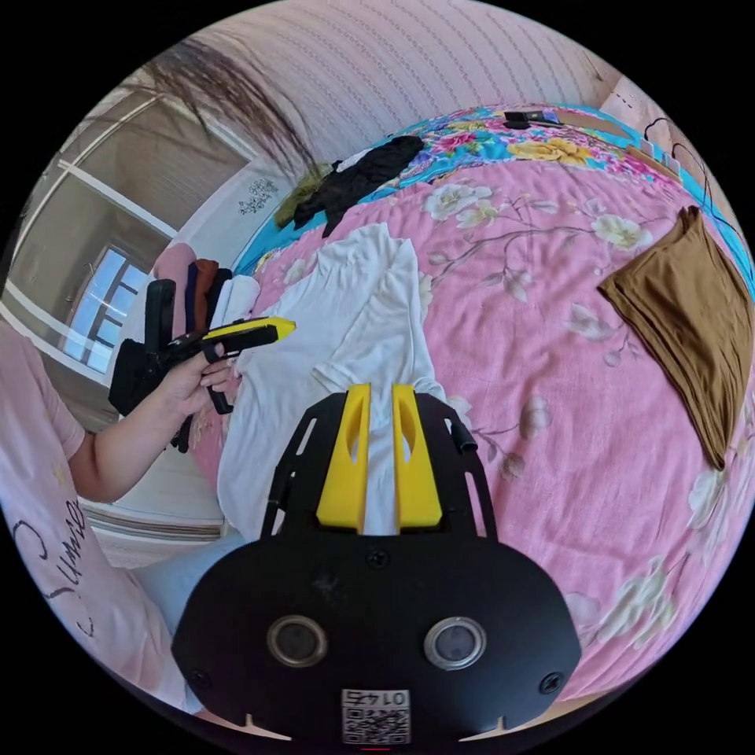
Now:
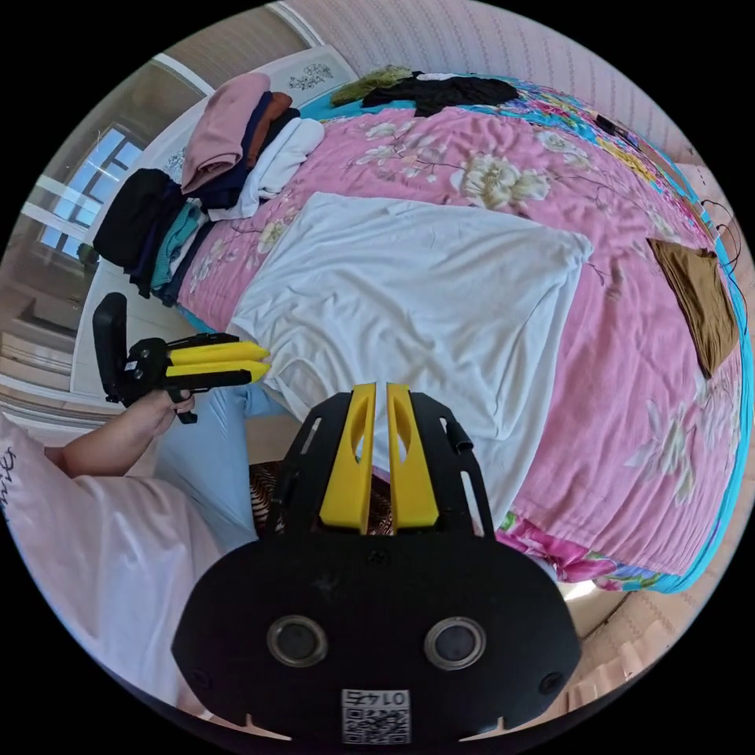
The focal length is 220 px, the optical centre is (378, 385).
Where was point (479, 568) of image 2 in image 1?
on the gripper
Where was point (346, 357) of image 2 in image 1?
hidden
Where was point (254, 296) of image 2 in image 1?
[224, 477]
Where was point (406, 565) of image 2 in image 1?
on the gripper
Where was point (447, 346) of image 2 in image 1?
hidden
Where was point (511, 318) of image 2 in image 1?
hidden
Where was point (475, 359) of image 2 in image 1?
hidden
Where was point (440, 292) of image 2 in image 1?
hidden
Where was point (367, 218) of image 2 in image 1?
[274, 411]
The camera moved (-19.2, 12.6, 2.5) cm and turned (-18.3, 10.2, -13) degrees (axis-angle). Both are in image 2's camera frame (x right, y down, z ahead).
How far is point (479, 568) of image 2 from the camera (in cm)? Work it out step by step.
Match in image 1: it moves with the camera, so can't triangulate
Estimated depth ~ 4.0 cm
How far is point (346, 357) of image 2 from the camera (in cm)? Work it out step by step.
Match in image 1: hidden, so can't triangulate
Estimated depth ~ 22.1 cm
